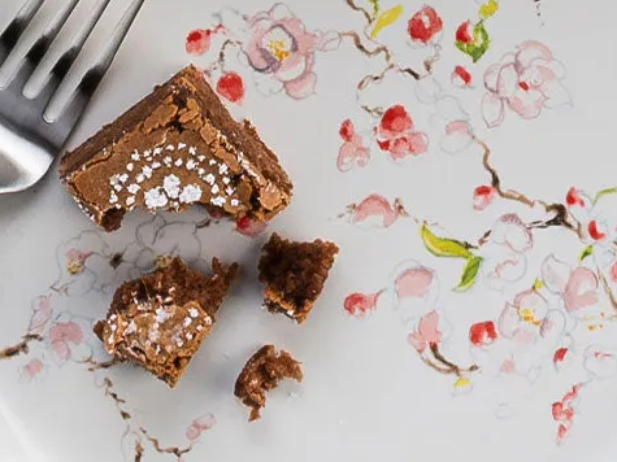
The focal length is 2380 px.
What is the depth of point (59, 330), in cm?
60.9
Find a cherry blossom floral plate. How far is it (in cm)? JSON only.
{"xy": [424, 127], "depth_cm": 61.0}
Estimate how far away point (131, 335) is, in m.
0.587
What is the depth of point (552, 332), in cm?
61.0
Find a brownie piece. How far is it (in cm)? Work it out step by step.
Location: (176, 160)
Edges: (60, 160), (276, 160)
Span in the image = 276 − 60 = 216 px
True span ≈ 5.3 cm
Distance from the camera = focal length × true span / span in the image = 2380 × 5.3 / 216 = 58.4 cm
